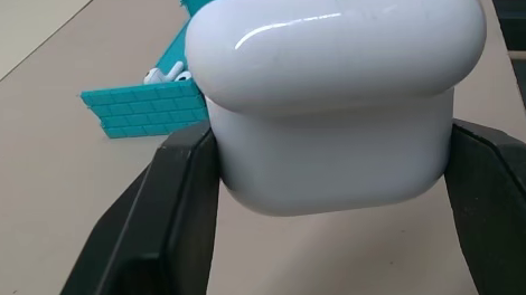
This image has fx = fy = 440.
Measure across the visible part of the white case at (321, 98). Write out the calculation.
Actual span ~ 4.5 cm
Edges: (208, 110), (456, 84)
Span in pixels = sqrt((456 - 208)**2 + (110 - 84)**2) = 249 px
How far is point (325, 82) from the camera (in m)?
0.071
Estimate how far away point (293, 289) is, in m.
0.146
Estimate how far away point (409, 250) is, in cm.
14.5
